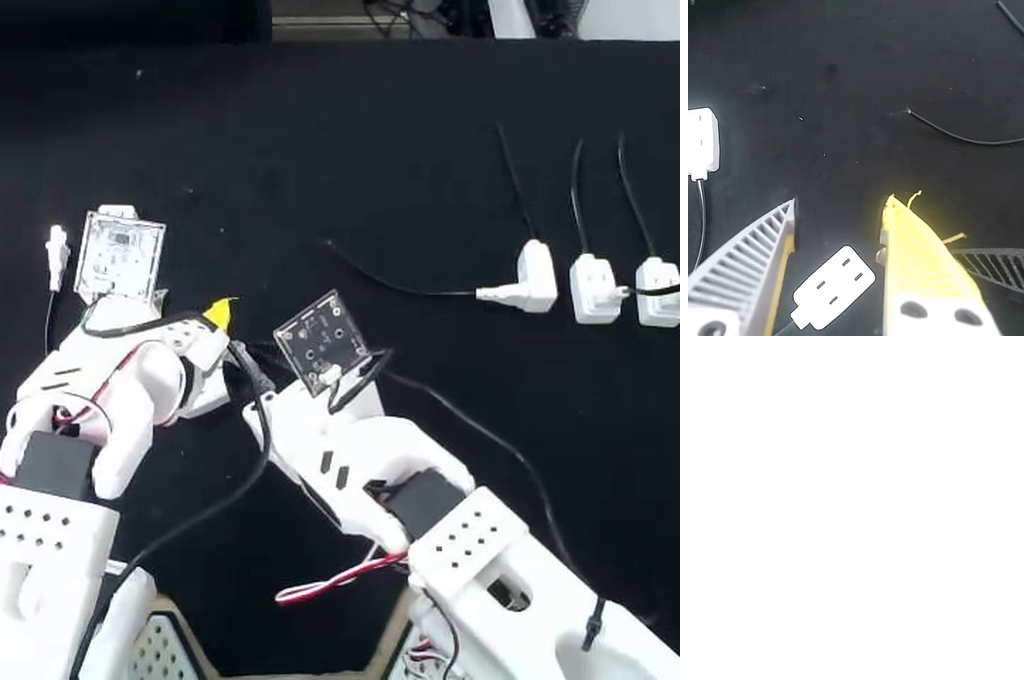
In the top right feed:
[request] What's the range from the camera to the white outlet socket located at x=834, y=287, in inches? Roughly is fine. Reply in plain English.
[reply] In camera coordinates, the white outlet socket located at x=834, y=287 has a depth of 9 in.
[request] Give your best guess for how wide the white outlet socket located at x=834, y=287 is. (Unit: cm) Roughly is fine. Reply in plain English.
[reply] Side to side, the width of the white outlet socket located at x=834, y=287 is about 3 cm.
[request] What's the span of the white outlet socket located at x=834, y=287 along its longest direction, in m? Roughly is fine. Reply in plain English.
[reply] Taking its longest dimension, the white outlet socket located at x=834, y=287 measures about 0.06 m.
